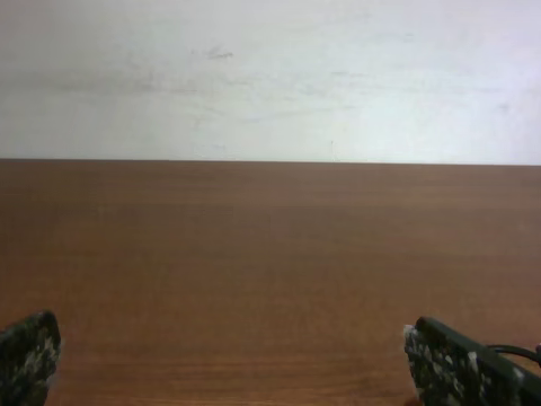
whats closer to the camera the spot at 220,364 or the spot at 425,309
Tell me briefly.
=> Closer: the spot at 220,364
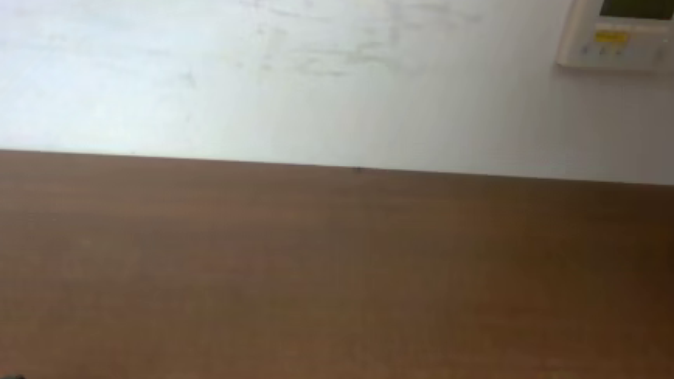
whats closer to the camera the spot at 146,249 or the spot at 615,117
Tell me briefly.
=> Closer: the spot at 146,249
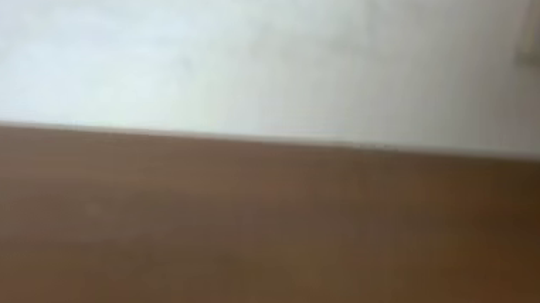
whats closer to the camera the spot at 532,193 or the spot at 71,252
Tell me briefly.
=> Closer: the spot at 71,252
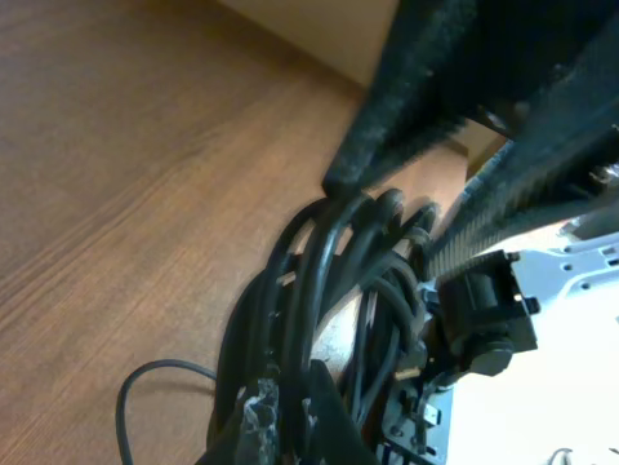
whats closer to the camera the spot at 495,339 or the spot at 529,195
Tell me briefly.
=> Closer: the spot at 529,195
